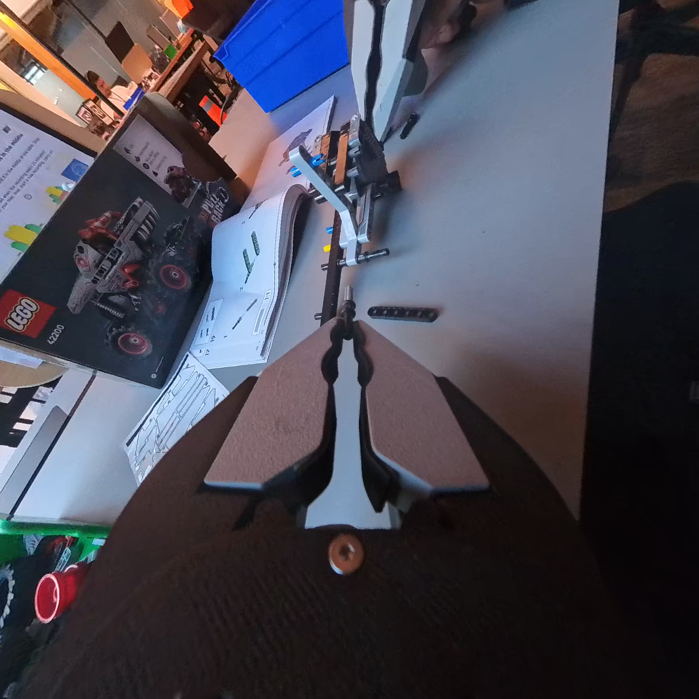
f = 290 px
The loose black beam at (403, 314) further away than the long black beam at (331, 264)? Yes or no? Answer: No.
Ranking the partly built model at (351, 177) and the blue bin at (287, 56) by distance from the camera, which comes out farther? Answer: The blue bin.
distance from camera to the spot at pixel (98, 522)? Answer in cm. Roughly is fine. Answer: 27 cm.
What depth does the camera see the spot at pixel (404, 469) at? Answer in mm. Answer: 68 mm.
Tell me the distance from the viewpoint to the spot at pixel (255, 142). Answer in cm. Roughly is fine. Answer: 51 cm.
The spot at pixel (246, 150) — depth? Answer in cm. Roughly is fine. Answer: 52 cm.
